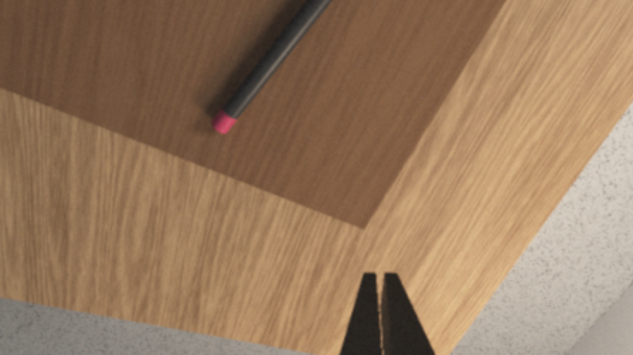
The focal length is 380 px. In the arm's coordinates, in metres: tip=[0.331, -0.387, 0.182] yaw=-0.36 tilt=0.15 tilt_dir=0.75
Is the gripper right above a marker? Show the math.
Marker: at (282, 47)
Where the gripper would land: (343, 105)
Error right in the picture ≈ -0.041 m
Error up in the picture ≈ 0.041 m
Picture right, in the arm's axes = (cos(yaw), sin(yaw)) = (cos(-0.36), sin(-0.36)) = (0.936, -0.352)
Picture up, in the arm's axes = (-sin(yaw), cos(yaw)) = (0.352, 0.936)
Move = error right * picture right + error up * picture up = -0.041 * (0.936, -0.352) + 0.041 * (0.352, 0.936) = (-0.024, 0.053) m
New position = tip + move = (0.331, -0.387) + (-0.024, 0.053) = (0.307, -0.334) m
Length of the move = sqrt((-0.024)^2 + 0.053^2) = 0.058 m
Lined up (within 0.02 m)? 0.058 >= 0.02, so no
